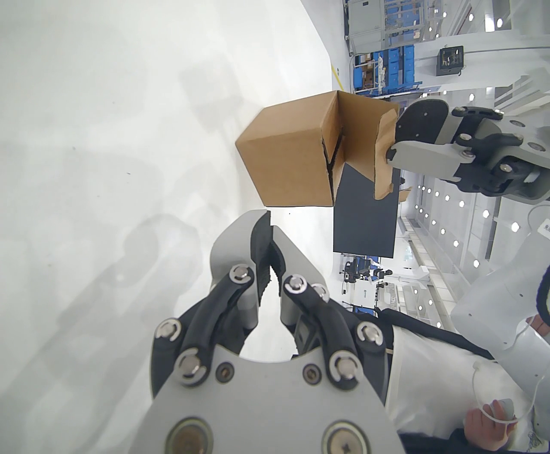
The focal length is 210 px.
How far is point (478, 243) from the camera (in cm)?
526.7
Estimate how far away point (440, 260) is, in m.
6.069
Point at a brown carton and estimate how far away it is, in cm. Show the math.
Position in the image: (294, 150)
Endpoints: (238, 149), (388, 148)
Size in pixels = √((388 − 238)² + (149 − 148)²) = 150 px
Real size ≈ 13.4 cm
Distance from the camera = focal length × real size / size in pixels = 210 × 13.4 / 150 = 18.8 cm
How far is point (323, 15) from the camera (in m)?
2.821
